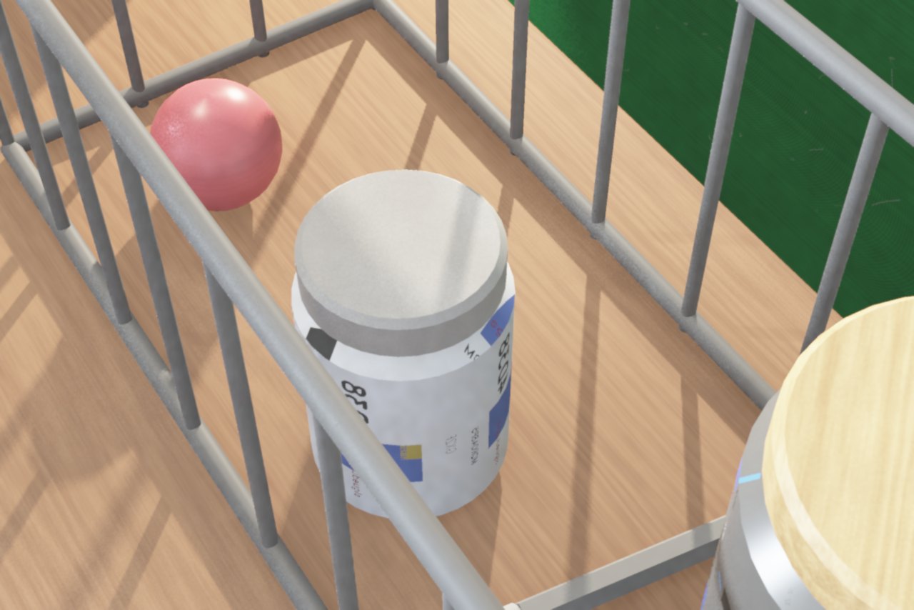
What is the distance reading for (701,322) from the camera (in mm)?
466

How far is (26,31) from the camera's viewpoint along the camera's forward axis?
1.869 feet

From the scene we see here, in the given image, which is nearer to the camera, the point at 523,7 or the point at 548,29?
the point at 523,7

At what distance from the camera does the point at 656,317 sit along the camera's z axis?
47.8cm

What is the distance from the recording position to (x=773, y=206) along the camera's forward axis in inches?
37.15

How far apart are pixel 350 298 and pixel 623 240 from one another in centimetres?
15.3

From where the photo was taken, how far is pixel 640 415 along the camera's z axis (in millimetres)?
453

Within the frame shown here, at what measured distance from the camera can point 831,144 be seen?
86.4cm

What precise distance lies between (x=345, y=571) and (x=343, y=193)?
0.10m

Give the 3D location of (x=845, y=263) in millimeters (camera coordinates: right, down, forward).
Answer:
(103, -11, 385)

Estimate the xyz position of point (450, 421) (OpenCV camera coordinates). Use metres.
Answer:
(-0.002, 0.031, 0.389)

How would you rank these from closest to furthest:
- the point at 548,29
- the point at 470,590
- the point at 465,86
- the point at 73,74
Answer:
the point at 470,590, the point at 73,74, the point at 465,86, the point at 548,29

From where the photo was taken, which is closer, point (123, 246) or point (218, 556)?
point (218, 556)

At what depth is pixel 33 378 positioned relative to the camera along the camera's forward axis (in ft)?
1.52

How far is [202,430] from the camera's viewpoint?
17.31 inches

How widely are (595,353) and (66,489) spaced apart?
17.0cm

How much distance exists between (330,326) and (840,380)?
139mm
